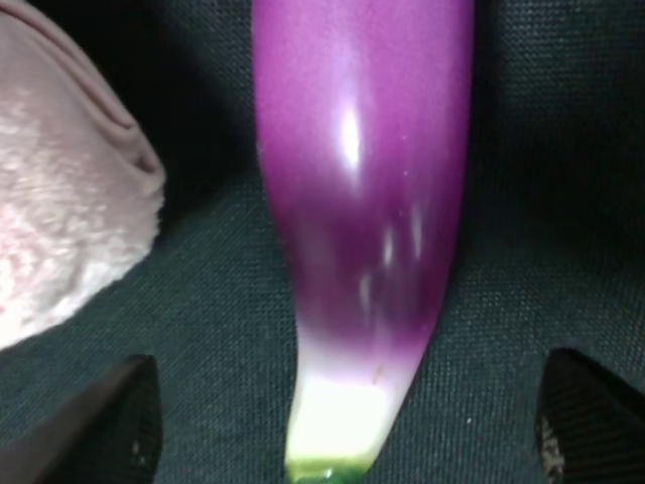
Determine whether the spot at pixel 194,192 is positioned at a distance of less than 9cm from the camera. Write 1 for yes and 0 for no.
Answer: 0
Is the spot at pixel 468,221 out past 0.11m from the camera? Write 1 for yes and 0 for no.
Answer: 1
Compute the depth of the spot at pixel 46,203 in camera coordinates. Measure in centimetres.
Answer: Estimated at 12cm.
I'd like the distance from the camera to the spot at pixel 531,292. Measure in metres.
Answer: Close to 0.18m.
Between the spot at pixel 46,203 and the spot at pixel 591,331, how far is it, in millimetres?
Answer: Approximately 147mm.
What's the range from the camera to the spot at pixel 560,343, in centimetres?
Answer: Looks like 18cm.
